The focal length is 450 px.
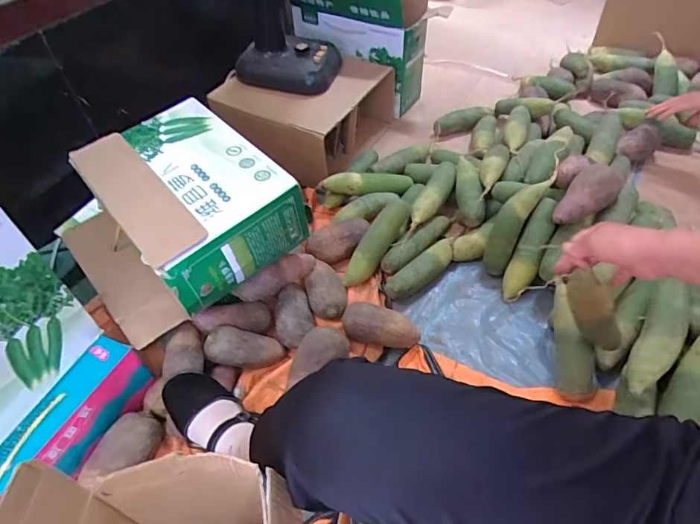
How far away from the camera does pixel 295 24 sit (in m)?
1.322

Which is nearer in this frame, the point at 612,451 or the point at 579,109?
the point at 612,451

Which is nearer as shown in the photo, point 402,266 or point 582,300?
point 582,300

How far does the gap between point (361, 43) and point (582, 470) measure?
119.4 cm

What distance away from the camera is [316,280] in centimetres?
90.8

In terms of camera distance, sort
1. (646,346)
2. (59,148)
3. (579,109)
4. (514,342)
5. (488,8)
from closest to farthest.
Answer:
(646,346), (514,342), (59,148), (579,109), (488,8)

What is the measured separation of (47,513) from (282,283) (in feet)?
1.931

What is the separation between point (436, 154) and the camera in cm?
117.9

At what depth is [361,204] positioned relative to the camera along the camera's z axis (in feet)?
3.430

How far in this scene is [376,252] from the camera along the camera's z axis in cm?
93.8

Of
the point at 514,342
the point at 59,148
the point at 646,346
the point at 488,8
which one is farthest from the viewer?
the point at 488,8

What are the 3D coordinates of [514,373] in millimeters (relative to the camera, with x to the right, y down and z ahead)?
(297, 201, 820)

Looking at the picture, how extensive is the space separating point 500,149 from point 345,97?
0.392 metres

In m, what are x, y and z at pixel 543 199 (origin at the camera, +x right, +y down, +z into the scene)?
(0.382, -0.123, 0.897)

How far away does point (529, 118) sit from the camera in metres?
1.205

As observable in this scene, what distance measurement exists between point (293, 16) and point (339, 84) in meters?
0.331

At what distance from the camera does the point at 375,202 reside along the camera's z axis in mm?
1024

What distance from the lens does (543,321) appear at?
880 millimetres

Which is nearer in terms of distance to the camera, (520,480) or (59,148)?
(520,480)

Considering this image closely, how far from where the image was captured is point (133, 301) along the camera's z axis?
2.565 feet

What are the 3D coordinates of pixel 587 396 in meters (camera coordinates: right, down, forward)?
(0.388, 0.219, 0.741)

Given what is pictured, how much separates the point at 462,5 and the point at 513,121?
104.5 centimetres

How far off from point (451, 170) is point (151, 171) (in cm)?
66.5
